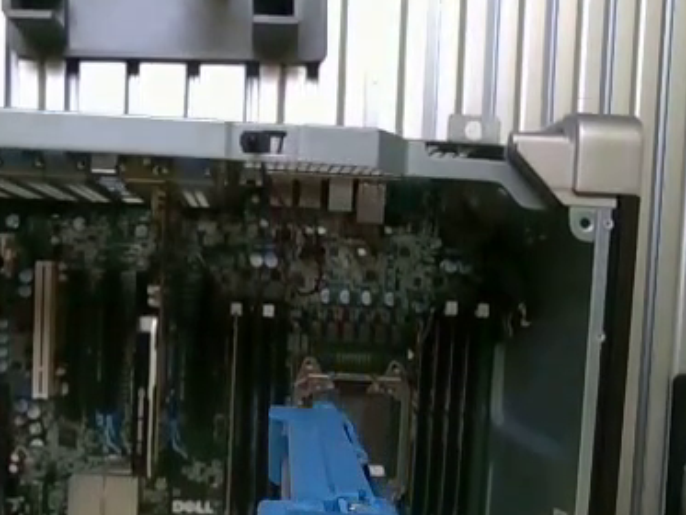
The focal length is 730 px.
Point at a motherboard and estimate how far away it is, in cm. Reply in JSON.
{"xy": [155, 320], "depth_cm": 40.5}
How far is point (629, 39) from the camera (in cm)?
49.4
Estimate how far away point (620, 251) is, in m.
0.33
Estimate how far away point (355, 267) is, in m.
0.47
